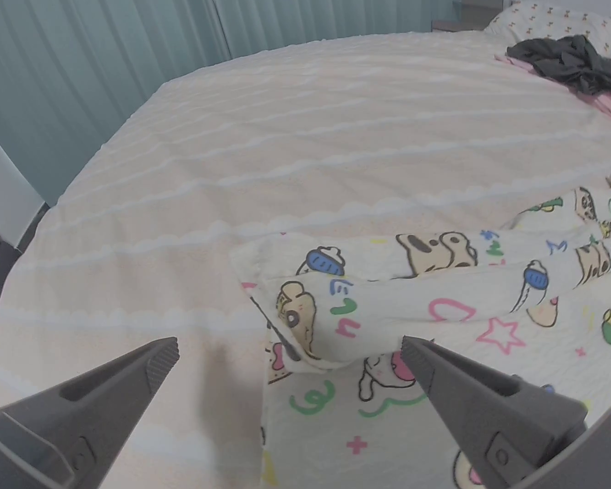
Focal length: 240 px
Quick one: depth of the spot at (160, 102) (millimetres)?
approx. 588 millimetres
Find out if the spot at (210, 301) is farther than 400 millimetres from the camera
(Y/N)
N
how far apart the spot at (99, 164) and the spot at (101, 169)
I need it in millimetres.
approx. 43 millimetres
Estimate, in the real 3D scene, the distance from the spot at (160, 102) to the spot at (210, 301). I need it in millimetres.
approx. 751 millimetres
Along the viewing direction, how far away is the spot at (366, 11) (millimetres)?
approx. 931 millimetres
